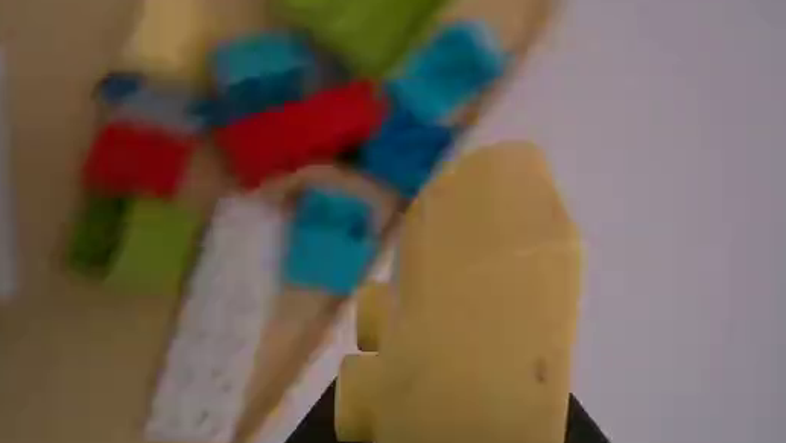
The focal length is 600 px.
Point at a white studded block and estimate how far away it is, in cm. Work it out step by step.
Location: (198, 401)
Edge pixels: (181, 311), (260, 335)
Apparent size = √((260 - 181)² + (335 - 311)²) = 83 px
Physical size ≈ 3.2 cm
Distance from the camera = focal length × physical size / apparent size = 600 × 3.2 / 83 = 23.1 cm
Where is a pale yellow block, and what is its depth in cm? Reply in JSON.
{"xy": [164, 50], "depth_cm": 24.0}
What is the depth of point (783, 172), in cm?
37.5
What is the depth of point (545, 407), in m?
0.06
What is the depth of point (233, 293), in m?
0.24
